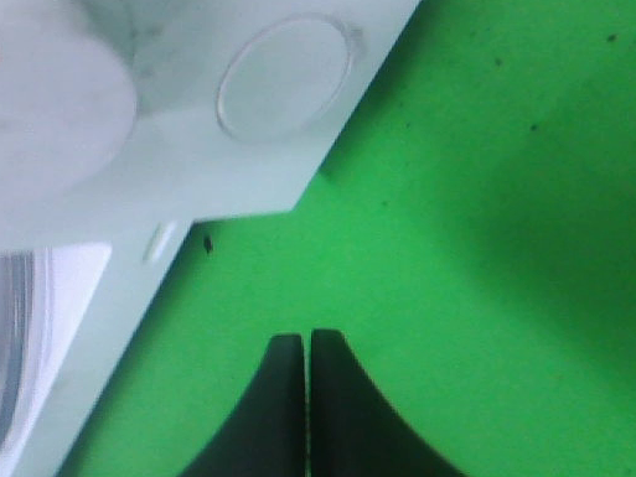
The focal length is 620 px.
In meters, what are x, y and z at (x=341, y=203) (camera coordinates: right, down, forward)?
(0.007, -0.010, 0.186)

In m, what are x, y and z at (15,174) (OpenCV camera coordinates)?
(-0.044, -0.009, 0.089)

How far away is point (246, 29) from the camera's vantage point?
11.1 centimetres

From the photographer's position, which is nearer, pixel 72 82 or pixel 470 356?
pixel 72 82

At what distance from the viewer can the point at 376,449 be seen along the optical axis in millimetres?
79

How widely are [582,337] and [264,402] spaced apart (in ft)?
0.273

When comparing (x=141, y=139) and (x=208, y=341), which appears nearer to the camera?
(x=141, y=139)

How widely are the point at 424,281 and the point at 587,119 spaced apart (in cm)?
5.7

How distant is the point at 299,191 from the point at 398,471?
99 millimetres

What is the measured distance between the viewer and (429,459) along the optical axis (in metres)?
0.079

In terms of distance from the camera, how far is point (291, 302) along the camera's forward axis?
7.99 inches

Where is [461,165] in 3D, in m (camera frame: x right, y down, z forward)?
(0.036, -0.018, 0.157)

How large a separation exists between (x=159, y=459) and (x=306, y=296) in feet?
0.398

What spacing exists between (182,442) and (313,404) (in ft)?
0.595

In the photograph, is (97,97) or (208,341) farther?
(208,341)

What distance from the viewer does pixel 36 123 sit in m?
0.084

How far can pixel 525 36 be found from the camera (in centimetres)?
14.4

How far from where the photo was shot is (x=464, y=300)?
6.32 inches

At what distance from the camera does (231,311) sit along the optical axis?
0.226 m

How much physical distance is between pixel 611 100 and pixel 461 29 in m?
0.041

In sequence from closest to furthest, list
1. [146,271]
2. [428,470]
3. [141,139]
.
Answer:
[428,470] → [141,139] → [146,271]

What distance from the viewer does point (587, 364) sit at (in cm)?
14.0

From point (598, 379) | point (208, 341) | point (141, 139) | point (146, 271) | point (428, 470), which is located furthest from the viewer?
point (208, 341)
